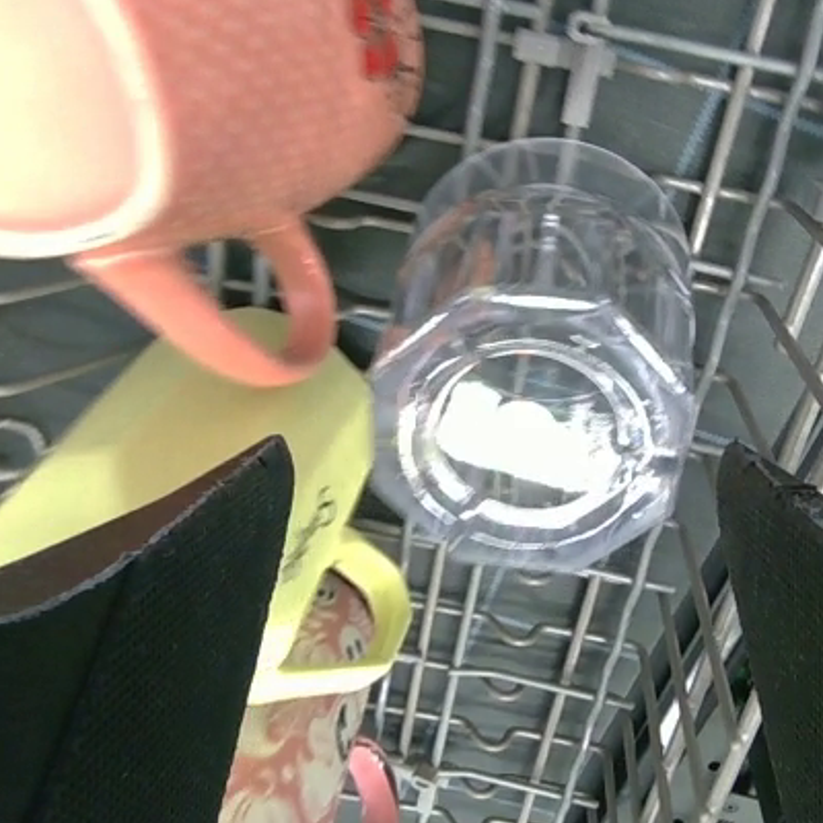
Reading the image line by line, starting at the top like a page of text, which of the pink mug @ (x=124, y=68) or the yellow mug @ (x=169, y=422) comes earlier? The pink mug.
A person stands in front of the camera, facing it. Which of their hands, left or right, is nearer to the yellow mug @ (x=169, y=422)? Right.
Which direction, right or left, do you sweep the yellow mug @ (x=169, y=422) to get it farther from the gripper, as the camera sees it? Left.
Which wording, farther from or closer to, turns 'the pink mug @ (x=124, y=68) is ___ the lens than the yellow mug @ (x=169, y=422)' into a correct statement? Closer to.
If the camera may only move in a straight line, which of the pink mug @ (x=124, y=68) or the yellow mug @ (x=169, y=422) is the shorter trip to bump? The pink mug.
